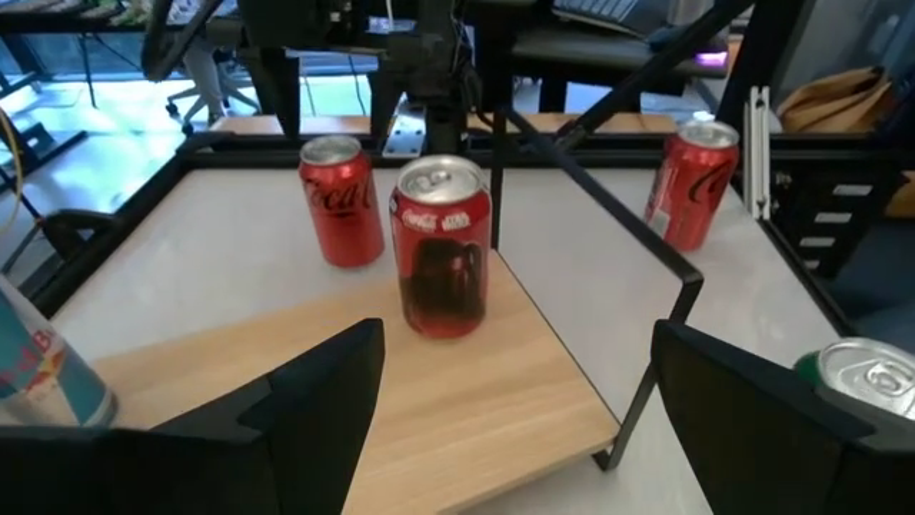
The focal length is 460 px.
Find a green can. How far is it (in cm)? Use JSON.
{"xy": [862, 366], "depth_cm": 22.1}
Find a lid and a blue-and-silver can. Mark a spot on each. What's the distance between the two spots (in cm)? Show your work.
Lid: at (439, 179), depth ≈ 28.5 cm
Blue-and-silver can: at (55, 394), depth ≈ 25.7 cm
Gap in the image plane ≈ 24.8 cm
Depth gap = 28.5 - 25.7 = 2.8 cm
Total distance = sqrt(gap in the image plane^2 + depth gap^2) = sqrt(24.8^2 + 2.8^2) = 25.0 cm
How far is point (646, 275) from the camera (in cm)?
45.6
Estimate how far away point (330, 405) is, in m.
0.078
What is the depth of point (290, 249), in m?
0.498
